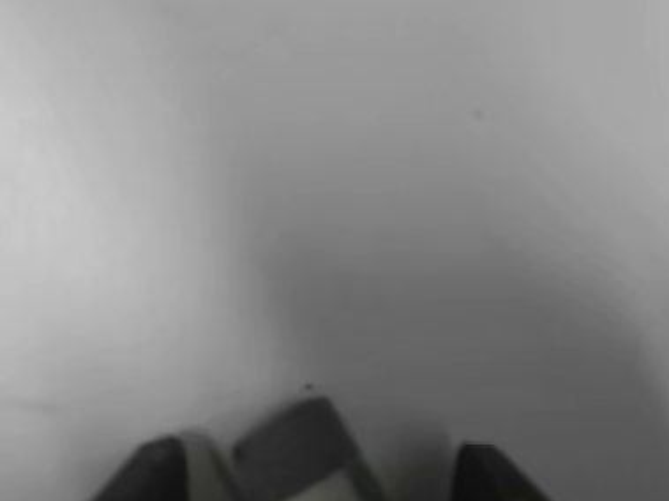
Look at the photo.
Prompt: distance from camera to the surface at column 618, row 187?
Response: ~12.4 cm.

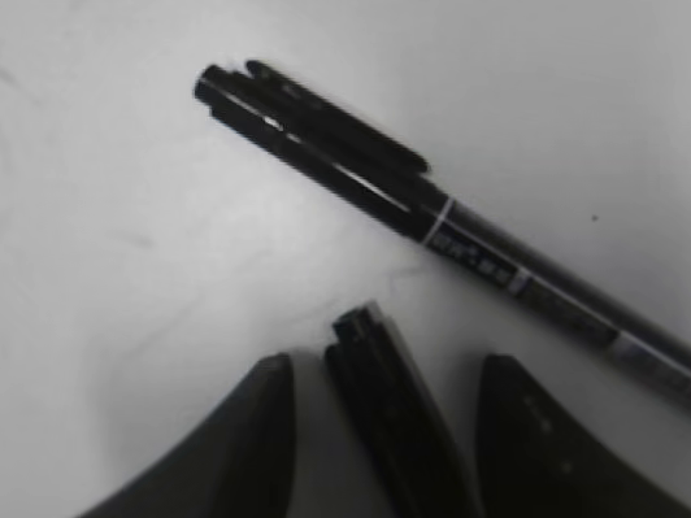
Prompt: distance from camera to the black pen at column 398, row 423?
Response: ~11.6 cm.

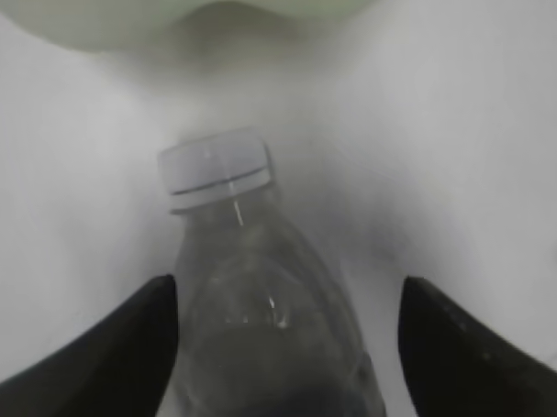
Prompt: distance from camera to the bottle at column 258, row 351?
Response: ~16.1 cm.

